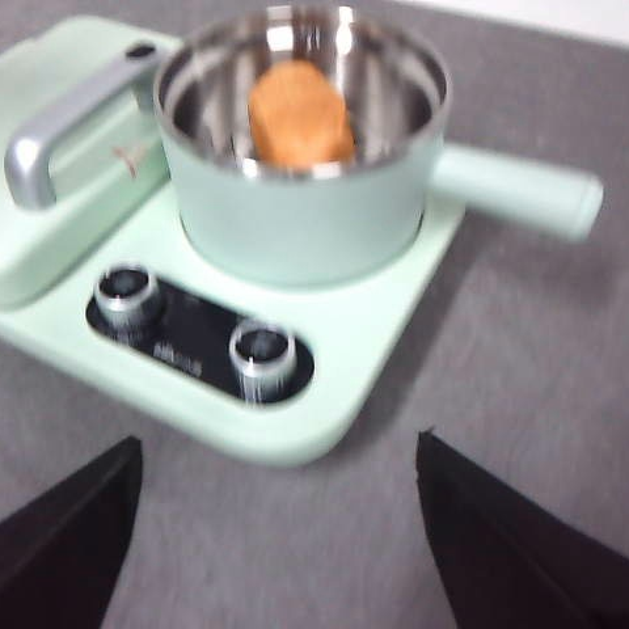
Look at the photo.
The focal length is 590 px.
Q: What would it take, sideways and vertically, for the arm to point at the golden-brown potato located at x=298, y=115, in inches?
A: Right 0.4in, then up 2.2in
Q: From the tips of the fingers, how far forward along the approach axis is the golden-brown potato located at x=298, y=115, in inches?
A: About 8.5in
